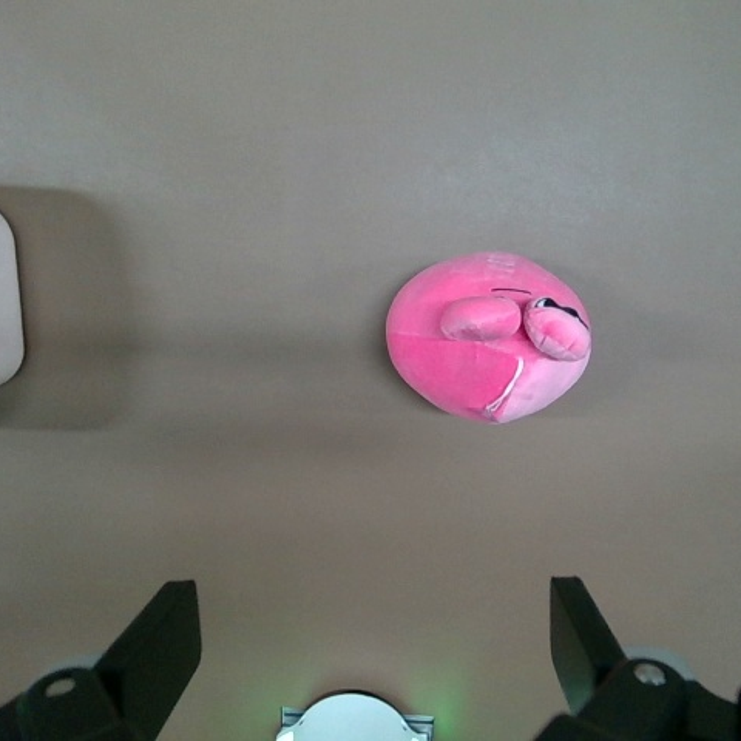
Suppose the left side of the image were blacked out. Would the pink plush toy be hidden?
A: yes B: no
B
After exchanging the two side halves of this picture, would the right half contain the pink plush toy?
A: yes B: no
B
